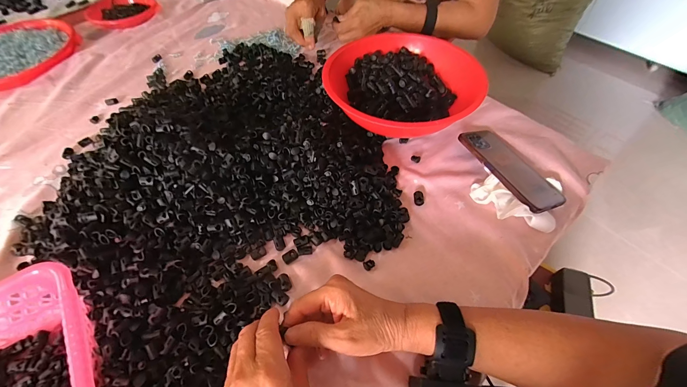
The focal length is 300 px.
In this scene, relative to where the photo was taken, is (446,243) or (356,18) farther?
(356,18)

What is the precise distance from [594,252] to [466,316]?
0.87m

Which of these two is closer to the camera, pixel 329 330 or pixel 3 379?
pixel 329 330

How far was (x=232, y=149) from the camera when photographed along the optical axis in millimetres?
417

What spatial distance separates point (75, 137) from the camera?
52.8 cm

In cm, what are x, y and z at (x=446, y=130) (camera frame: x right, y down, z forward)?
(17.4, -10.5, 49.9)

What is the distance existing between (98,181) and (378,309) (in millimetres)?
395

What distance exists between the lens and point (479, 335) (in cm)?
27.5

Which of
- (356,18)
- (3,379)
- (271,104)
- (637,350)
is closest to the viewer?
(637,350)

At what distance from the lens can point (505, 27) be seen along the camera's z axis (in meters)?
1.44

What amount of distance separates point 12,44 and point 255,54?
1.797 ft

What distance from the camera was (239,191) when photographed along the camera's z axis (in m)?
0.40

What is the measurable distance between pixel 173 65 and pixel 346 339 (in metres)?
0.67

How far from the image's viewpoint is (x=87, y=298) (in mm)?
355

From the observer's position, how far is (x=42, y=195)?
455 mm

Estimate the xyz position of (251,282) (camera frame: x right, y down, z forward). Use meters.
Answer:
(-0.114, 0.110, 0.365)

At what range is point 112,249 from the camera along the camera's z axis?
375 millimetres

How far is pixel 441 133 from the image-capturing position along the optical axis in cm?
49.6

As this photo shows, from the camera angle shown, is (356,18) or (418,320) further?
(356,18)

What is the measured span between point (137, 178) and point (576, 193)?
617 mm

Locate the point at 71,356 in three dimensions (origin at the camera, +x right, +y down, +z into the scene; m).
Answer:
(-0.245, 0.146, 0.266)

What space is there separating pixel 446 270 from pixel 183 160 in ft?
1.22

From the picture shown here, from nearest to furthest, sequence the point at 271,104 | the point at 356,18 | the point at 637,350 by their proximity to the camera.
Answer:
the point at 637,350
the point at 271,104
the point at 356,18
